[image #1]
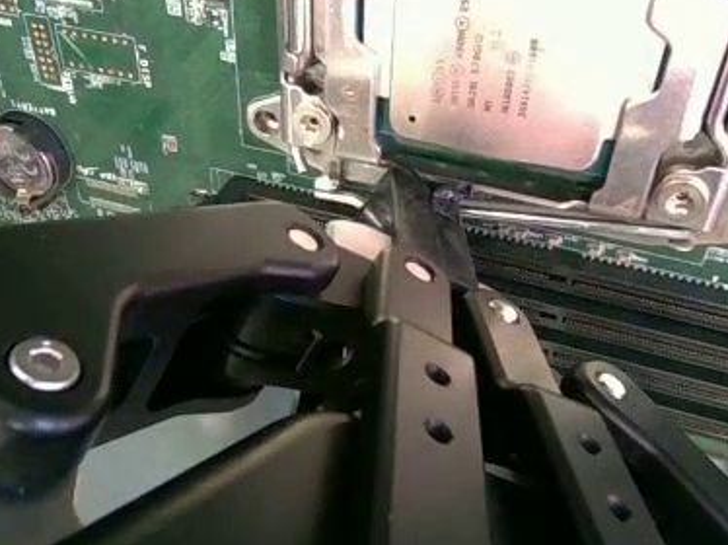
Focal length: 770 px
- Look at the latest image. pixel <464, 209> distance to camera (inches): 6.0
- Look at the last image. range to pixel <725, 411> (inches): 6.4
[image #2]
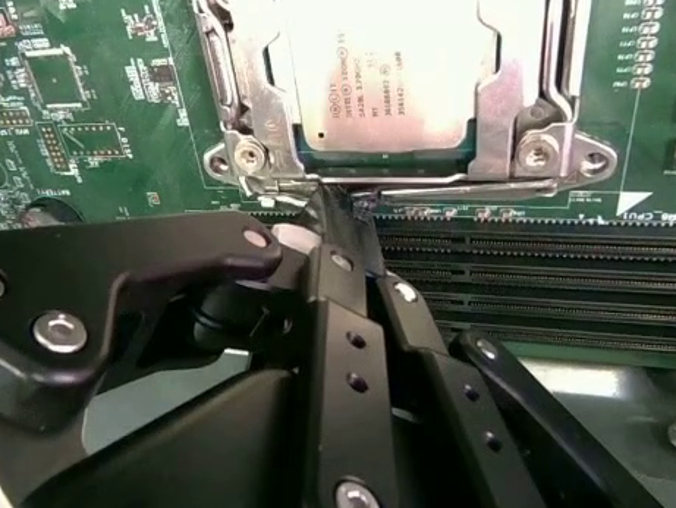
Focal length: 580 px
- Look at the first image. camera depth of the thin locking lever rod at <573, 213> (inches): 5.7
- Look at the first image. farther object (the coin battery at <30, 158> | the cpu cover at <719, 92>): coin battery
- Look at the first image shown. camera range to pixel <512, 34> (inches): 4.9
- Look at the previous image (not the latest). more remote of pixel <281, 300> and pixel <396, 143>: pixel <396, 143>
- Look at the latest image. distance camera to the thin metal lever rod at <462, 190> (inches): 5.7
